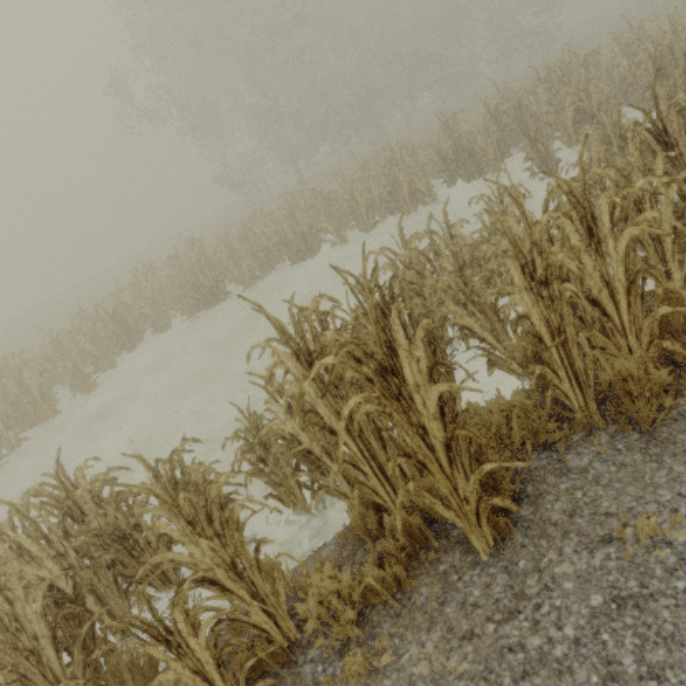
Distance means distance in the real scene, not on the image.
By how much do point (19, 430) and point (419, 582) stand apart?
37.6 ft

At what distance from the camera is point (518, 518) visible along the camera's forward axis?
11.6 feet

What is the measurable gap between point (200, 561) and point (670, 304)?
366cm

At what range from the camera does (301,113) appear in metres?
26.9

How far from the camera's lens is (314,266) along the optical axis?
52.1ft

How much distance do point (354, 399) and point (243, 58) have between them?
29218mm

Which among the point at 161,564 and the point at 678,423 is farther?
the point at 161,564

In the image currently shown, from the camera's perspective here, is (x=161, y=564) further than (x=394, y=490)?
Yes

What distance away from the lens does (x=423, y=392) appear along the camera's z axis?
3.11 metres

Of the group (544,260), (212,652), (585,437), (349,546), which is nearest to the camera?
(212,652)

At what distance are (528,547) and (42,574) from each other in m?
4.05

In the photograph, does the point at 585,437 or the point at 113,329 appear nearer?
the point at 585,437

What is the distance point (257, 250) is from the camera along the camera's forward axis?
1660 cm

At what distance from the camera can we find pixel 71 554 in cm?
455

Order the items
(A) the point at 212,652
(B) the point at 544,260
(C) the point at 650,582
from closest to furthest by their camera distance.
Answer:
(C) the point at 650,582 < (A) the point at 212,652 < (B) the point at 544,260

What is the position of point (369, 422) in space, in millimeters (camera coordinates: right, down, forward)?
(197, 554, 3718)

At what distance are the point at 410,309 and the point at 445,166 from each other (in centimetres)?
1233

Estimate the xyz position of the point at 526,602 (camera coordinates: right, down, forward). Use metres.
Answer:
(1.07, 1.49, 3.00)

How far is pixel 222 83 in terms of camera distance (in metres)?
34.3

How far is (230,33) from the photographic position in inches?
1038

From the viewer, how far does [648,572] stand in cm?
278

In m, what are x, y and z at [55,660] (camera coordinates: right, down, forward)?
(-2.05, 2.27, 3.99)

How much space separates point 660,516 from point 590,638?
871 millimetres
